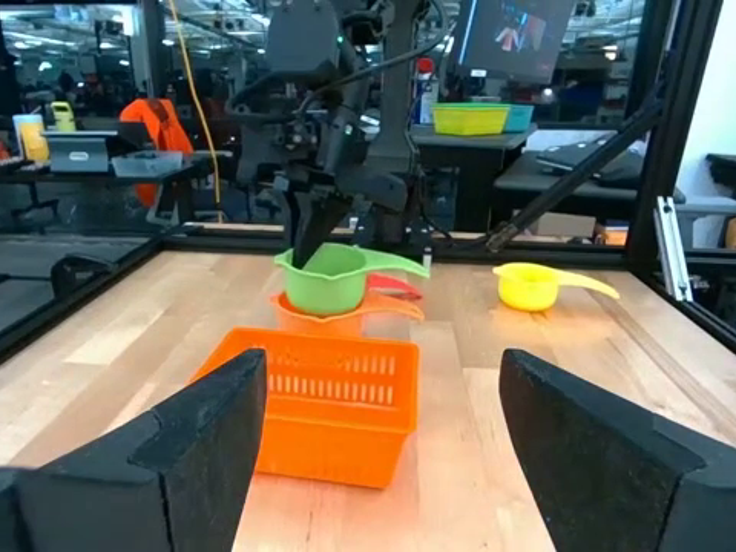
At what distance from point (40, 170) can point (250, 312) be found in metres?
1.76

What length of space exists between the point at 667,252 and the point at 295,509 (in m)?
0.63

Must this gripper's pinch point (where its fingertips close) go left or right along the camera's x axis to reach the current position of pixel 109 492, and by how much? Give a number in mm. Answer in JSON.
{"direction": "left", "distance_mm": 28}

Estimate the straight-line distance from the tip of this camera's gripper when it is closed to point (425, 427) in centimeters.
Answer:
29.9

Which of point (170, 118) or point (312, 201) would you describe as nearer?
point (312, 201)

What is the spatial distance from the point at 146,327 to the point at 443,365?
0.32 metres

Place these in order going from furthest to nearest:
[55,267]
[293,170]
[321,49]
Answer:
1. [55,267]
2. [293,170]
3. [321,49]

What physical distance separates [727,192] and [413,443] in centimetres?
358.8

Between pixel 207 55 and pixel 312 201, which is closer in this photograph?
pixel 312 201

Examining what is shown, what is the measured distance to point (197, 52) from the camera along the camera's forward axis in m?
3.39

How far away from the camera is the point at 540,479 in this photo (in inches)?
3.55

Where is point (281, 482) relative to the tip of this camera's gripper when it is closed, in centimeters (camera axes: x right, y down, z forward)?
(-6.1, 11.6, 21.4)

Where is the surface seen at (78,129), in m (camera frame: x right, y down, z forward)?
(-1.236, -0.626, 2.036)

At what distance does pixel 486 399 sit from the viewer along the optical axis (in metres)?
0.43

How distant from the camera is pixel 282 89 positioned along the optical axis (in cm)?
40.9

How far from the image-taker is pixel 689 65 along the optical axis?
25.88 inches

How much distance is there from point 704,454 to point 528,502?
0.952 ft

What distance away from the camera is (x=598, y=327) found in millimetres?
571

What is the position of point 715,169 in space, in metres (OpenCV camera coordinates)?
(2.153, -0.662, 3.214)

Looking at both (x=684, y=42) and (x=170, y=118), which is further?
(x=170, y=118)

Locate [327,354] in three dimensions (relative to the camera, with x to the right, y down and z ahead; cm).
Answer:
(-3.4, 6.4, 40.0)

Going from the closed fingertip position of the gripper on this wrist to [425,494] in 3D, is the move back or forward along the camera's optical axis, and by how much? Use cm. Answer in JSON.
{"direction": "forward", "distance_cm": 21.2}

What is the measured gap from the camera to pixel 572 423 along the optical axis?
80mm

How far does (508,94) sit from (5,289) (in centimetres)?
291.8

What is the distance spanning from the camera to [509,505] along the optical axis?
1.041 feet

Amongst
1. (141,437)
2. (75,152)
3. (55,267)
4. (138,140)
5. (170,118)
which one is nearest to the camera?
(141,437)

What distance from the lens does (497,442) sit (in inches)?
14.79
